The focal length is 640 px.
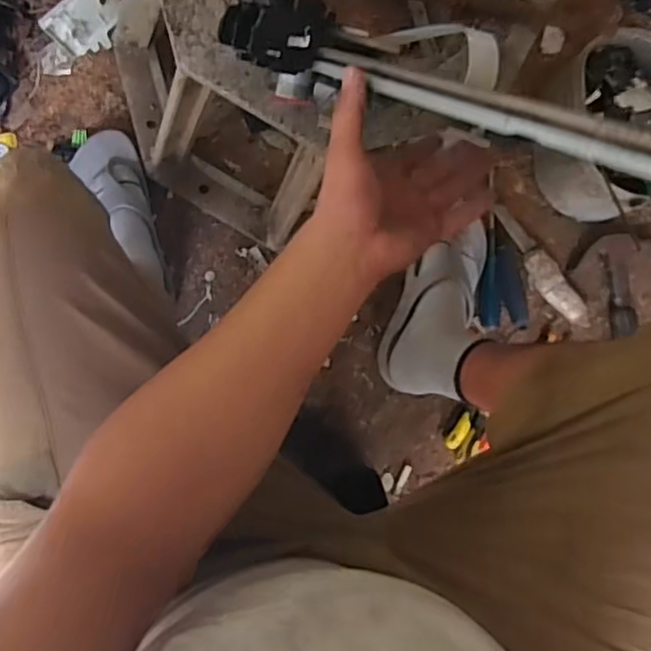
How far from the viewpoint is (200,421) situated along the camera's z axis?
1.187 ft

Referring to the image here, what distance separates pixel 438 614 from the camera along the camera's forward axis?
377 mm

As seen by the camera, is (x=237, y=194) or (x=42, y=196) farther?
(x=237, y=194)

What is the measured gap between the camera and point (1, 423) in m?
0.391

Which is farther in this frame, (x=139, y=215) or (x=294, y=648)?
(x=139, y=215)

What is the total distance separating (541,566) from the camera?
0.469 meters

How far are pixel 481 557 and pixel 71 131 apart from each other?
29.30 inches

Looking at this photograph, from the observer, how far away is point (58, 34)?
0.798 m

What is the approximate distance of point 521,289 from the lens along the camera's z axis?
0.970 metres

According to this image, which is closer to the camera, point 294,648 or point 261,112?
point 294,648

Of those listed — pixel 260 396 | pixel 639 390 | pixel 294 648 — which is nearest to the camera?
pixel 294 648

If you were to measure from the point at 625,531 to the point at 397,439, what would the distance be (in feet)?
1.645

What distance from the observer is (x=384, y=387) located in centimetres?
94.4

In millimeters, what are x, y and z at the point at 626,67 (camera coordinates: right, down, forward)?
(414, -363, 898)

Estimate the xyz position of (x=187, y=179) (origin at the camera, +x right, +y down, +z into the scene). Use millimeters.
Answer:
(-196, -207, 867)

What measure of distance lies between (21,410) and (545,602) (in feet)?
1.153

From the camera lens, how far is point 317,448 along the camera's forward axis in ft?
2.830

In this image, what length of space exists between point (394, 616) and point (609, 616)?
0.179 m

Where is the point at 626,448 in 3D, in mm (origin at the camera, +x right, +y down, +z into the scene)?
(195, 75, 471)

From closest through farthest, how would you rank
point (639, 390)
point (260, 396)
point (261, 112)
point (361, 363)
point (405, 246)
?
point (260, 396) → point (405, 246) → point (639, 390) → point (261, 112) → point (361, 363)

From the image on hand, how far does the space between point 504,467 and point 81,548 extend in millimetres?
307

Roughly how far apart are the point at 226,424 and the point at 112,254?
0.496 feet

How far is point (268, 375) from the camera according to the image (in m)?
0.387
